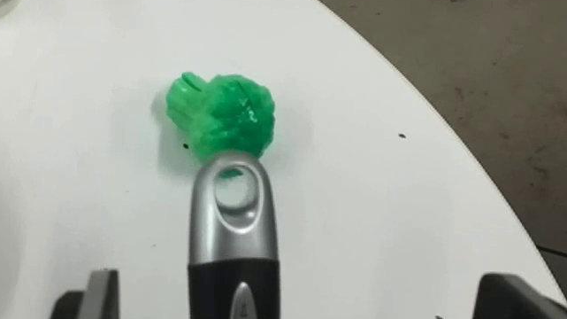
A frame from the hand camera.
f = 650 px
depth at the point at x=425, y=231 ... 38.7 centimetres
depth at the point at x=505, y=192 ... 136.7 centimetres
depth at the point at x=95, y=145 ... 36.9 centimetres
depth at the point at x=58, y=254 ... 34.2 centimetres
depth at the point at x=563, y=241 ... 135.5 centimetres
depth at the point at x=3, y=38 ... 38.2 centimetres
